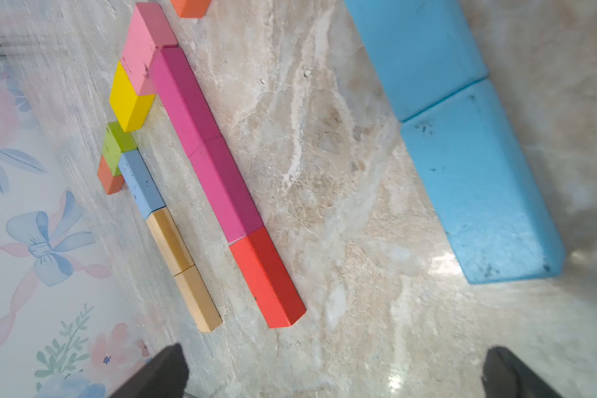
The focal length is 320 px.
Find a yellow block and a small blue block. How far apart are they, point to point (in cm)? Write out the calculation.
Yellow block: at (129, 104), depth ≈ 25.9 cm
Small blue block: at (132, 166), depth ≈ 30.9 cm
Offset across the image ≈ 5.3 cm
Depth offset = 30.9 − 25.9 = 5.0 cm
Straight-line distance = √(offset across the image² + depth offset²) = √(5.3² + 5.0²) = 7.3 cm
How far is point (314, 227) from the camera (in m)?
0.18
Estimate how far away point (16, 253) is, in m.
0.59
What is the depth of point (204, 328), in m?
0.31
